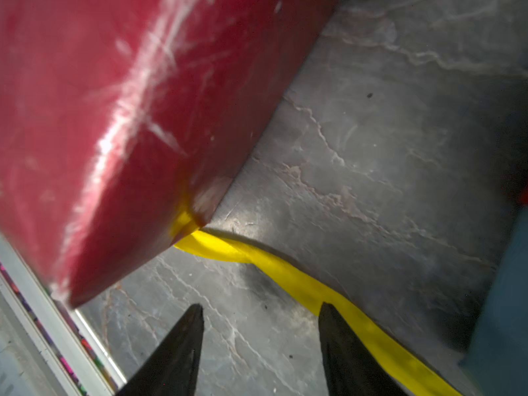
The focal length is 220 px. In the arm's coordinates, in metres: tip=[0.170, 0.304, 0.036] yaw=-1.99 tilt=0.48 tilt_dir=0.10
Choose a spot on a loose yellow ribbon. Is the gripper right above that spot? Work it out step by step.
Loose yellow ribbon: at (300, 288)
Where the gripper would land: (272, 290)
Error right in the picture ≈ 0.015 m
Error up in the picture ≈ 0.003 m
Picture right, in the arm's axes = (cos(yaw), sin(yaw)) = (cos(-1.99), sin(-1.99)) = (-0.407, -0.913)
Picture up, in the arm's axes = (-sin(yaw), cos(yaw)) = (0.913, -0.407)
Move = error right · picture right + error up · picture up = 0.015 · (-0.407, -0.913) + 0.003 · (0.913, -0.407) = (-0.003, -0.015) m
Goal = tip + move = (0.170, 0.304) + (-0.003, -0.015) = (0.167, 0.289) m
Distance to move = √((-0.003)² + (-0.015)²) = 0.015 m
Lined up (within 0.02 m)? 0.015 < 0.02, so yes
